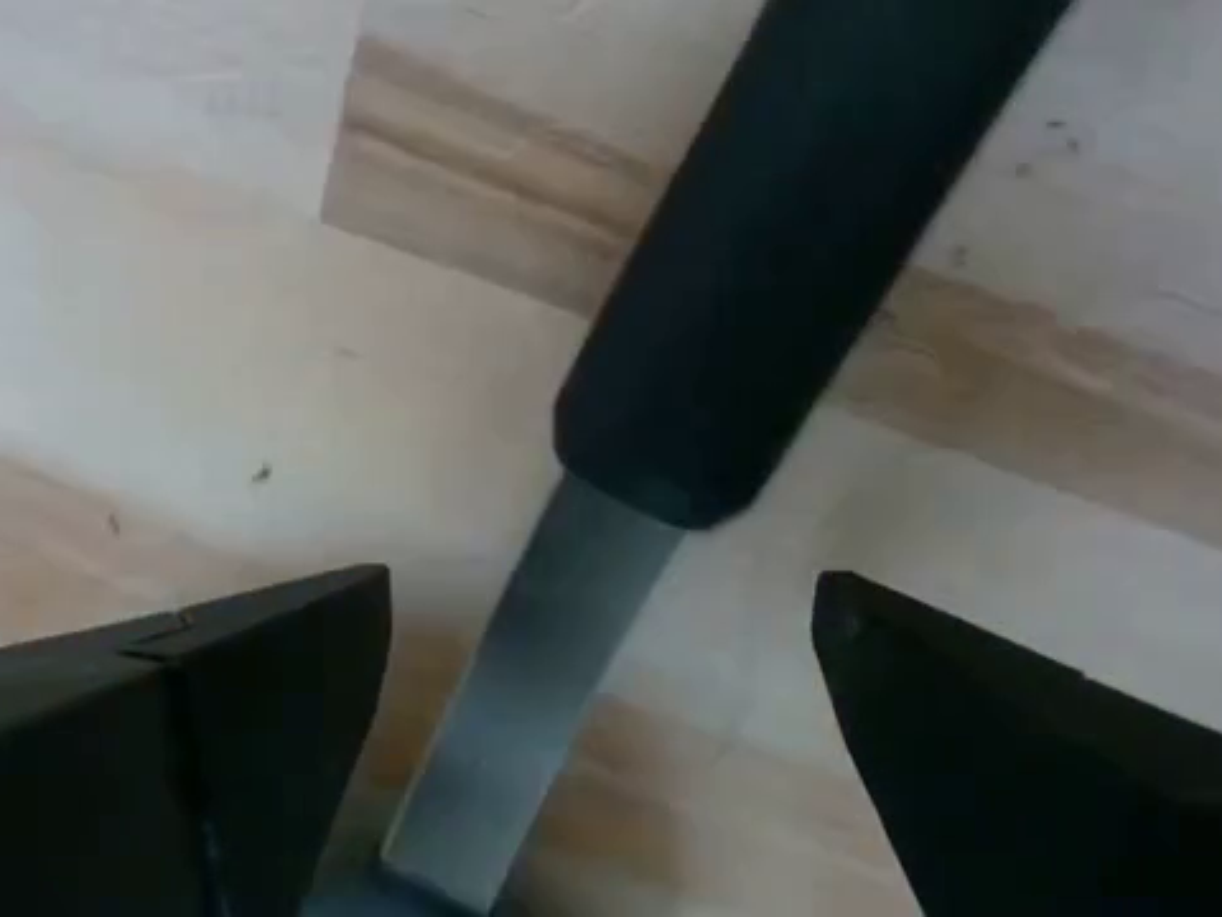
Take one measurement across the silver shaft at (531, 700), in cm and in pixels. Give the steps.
True size ~ 1.8 cm
Edge pixels: (469, 668), (578, 724)
Size in pixels = sqrt((578 - 469)**2 + (724 - 668)**2) = 123 px
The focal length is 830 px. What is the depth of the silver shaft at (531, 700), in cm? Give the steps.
Distance from the camera = focal length * true size / size in pixels = 830 * 1.8 / 123 = 12.1 cm
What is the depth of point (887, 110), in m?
0.075
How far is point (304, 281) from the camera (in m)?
0.105
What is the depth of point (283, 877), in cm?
7.4
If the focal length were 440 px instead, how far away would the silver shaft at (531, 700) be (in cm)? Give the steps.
Distance from the camera = focal length * true size / size in pixels = 440 * 1.8 / 123 = 6.4 cm
